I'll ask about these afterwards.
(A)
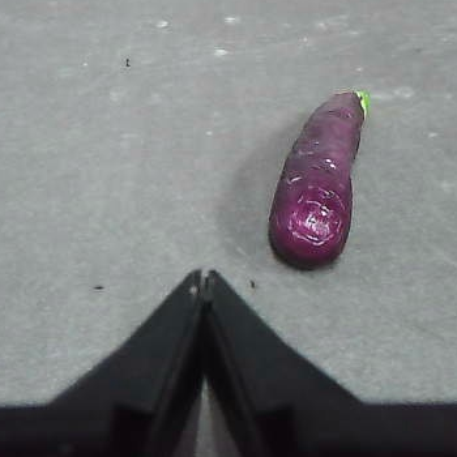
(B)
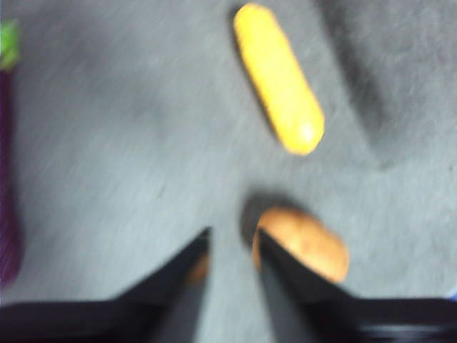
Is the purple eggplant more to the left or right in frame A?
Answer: right
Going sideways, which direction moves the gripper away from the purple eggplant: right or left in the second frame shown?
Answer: right
